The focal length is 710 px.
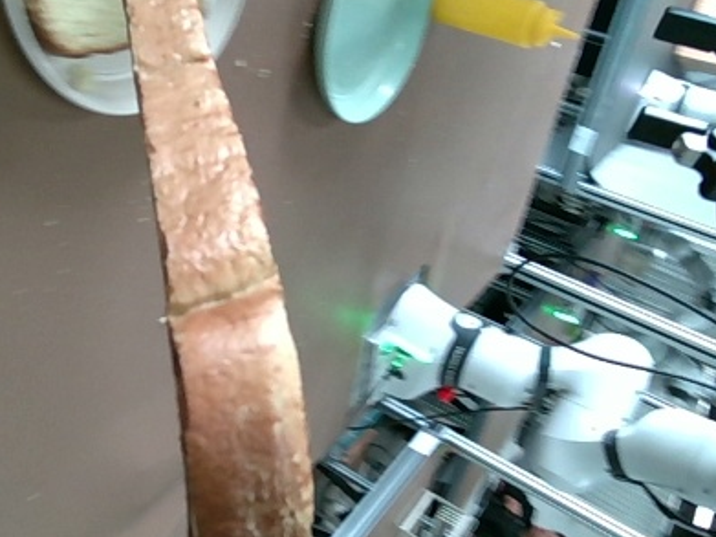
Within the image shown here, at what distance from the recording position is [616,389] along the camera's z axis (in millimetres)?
1097

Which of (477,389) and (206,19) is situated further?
(477,389)

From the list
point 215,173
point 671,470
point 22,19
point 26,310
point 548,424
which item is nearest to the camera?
point 215,173

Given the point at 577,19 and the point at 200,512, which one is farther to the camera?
the point at 577,19

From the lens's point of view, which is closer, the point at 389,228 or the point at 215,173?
the point at 215,173

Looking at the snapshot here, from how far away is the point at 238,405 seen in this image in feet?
0.309

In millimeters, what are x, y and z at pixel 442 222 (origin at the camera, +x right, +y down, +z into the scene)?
(141, -77, 1235)

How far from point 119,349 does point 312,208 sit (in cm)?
28.9

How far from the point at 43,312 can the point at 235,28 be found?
0.264 m

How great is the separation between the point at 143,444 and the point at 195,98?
2.036 feet

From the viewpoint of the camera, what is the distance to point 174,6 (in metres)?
0.140

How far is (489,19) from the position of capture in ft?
2.575

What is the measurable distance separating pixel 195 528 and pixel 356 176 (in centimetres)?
78.2

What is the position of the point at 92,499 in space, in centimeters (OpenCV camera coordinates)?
(-25.1, 21.9, 64.4)

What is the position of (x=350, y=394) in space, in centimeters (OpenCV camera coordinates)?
(-1.4, 21.4, 119.3)

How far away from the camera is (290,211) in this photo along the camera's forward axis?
29.81 inches

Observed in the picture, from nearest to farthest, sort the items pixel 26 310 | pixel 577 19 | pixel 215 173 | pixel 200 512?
pixel 200 512 → pixel 215 173 → pixel 26 310 → pixel 577 19

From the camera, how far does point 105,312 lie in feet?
1.818

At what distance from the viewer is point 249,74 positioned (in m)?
0.598

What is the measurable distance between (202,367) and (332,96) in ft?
2.061

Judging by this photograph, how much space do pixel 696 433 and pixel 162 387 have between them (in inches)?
28.85

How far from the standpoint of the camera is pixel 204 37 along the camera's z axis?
0.137m

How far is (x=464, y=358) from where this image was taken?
113.4cm
